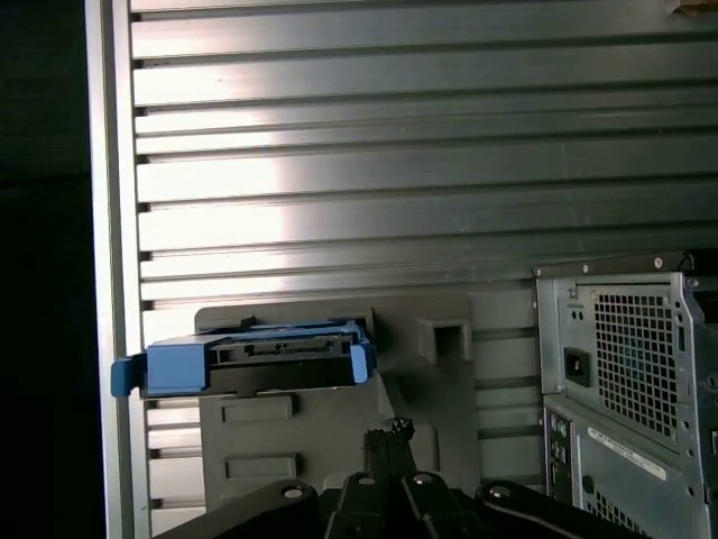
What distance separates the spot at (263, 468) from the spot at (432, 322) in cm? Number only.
17
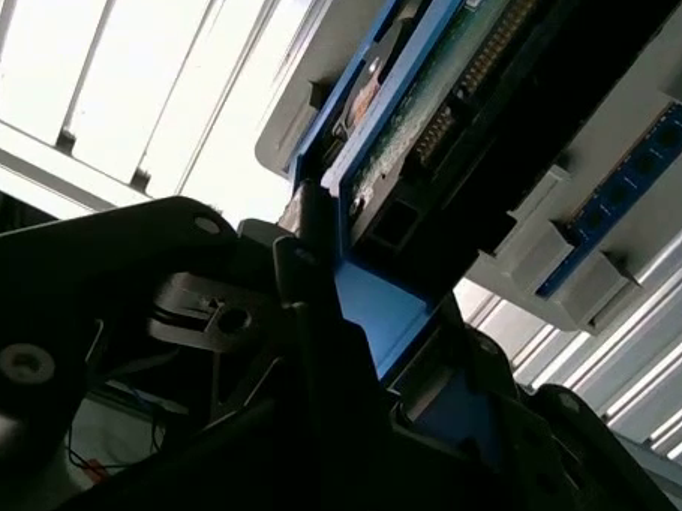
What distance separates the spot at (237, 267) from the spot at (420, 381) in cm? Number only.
5
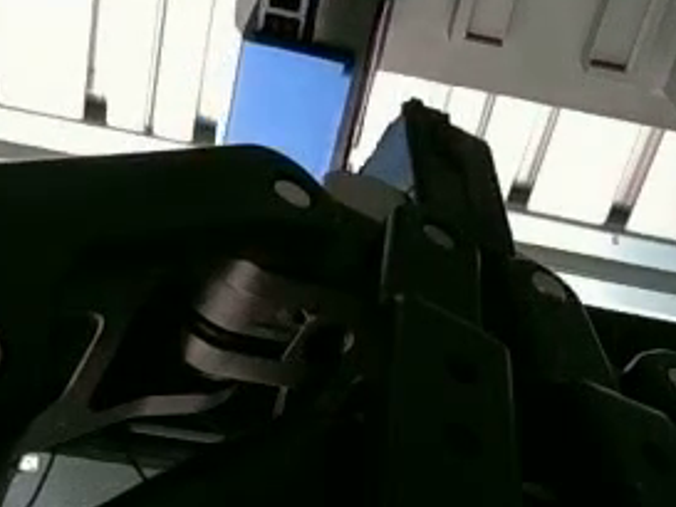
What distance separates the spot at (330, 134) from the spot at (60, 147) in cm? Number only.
21
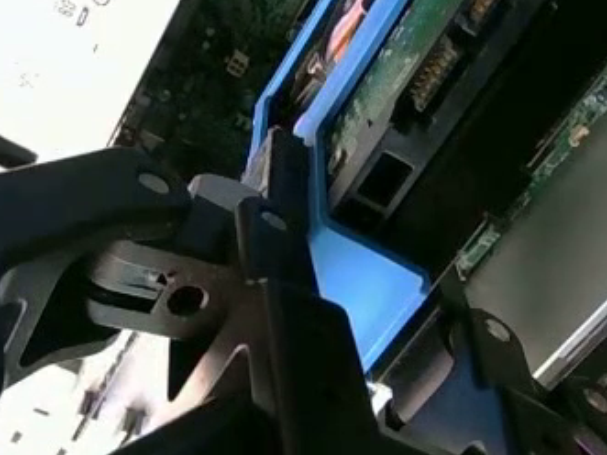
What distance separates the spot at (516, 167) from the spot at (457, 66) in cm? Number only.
2
